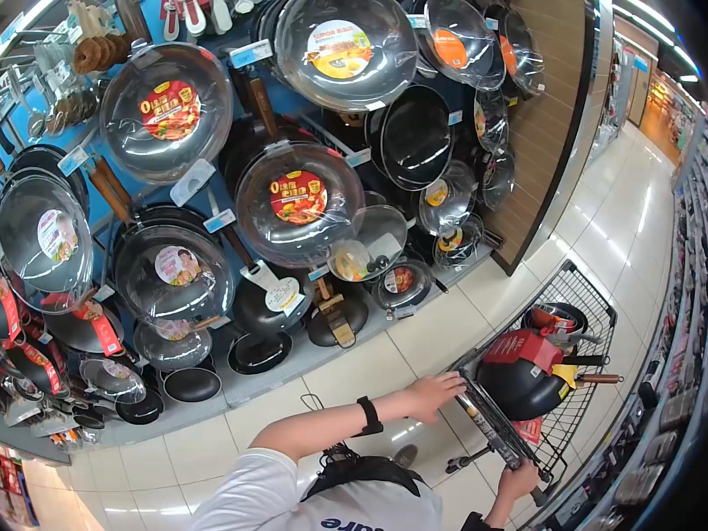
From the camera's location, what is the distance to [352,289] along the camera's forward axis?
4.681 ft

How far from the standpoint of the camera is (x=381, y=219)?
0.961 metres

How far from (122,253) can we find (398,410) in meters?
0.738

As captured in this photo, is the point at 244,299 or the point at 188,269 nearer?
the point at 188,269

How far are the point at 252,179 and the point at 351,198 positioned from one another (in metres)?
0.276

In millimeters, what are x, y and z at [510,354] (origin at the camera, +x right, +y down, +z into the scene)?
(550, 307, 796)

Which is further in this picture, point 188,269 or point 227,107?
point 188,269

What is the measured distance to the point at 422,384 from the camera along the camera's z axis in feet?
1.703

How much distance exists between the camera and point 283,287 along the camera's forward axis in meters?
1.027

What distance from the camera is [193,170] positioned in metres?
0.517

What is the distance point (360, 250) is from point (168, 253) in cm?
73.9

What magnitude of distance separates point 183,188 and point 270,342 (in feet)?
3.109

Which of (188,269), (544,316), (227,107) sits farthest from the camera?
(544,316)

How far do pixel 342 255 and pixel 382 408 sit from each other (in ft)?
2.354

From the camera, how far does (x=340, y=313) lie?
4.594 ft

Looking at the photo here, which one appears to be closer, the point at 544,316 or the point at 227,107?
the point at 227,107

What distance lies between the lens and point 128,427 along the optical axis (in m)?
1.076

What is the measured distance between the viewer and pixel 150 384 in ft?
3.623

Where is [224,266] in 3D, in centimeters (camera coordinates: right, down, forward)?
(-36.2, 0.6, 70.2)

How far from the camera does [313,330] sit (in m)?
1.327

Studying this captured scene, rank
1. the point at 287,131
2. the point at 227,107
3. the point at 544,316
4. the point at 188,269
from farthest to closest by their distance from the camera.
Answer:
the point at 544,316 > the point at 287,131 > the point at 188,269 > the point at 227,107

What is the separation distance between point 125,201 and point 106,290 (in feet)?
0.917

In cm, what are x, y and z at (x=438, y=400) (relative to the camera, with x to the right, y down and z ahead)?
(18.2, 28.2, 50.1)
